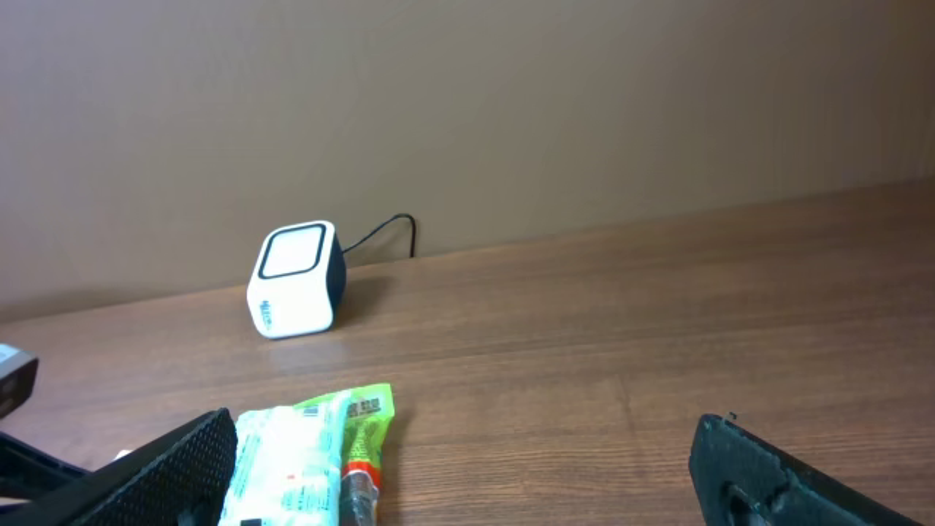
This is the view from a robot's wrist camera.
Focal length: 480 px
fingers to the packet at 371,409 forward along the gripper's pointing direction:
0.198 m.
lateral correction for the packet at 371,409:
Left.
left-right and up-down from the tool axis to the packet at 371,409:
0.068 m to the left; 0.172 m down.
